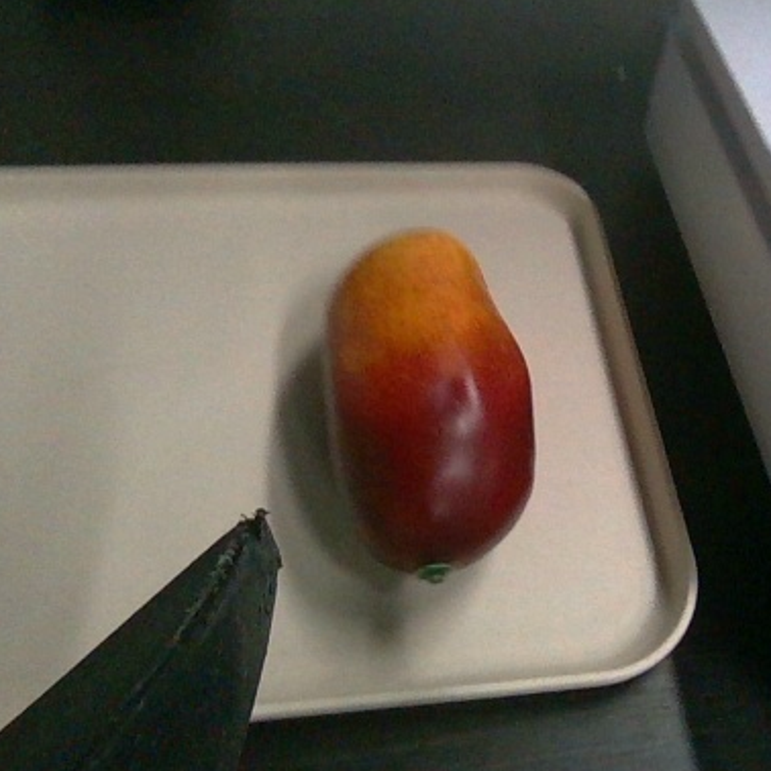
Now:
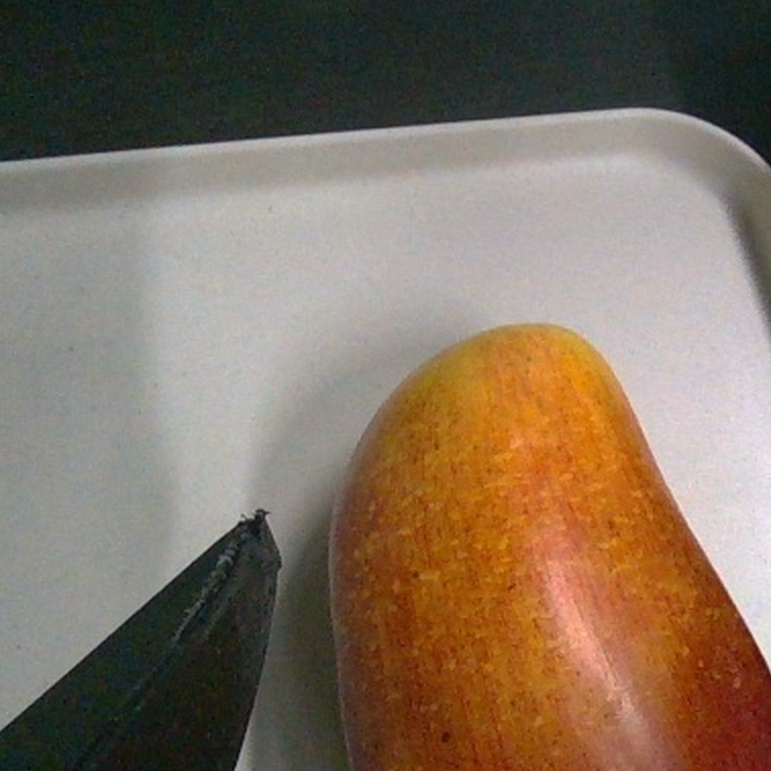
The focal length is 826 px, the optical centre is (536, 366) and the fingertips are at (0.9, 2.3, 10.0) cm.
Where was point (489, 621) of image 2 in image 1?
[402, 345]
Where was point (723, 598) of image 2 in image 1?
[515, 347]
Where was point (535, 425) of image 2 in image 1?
[433, 267]
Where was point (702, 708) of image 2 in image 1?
[496, 383]
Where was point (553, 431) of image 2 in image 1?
[442, 270]
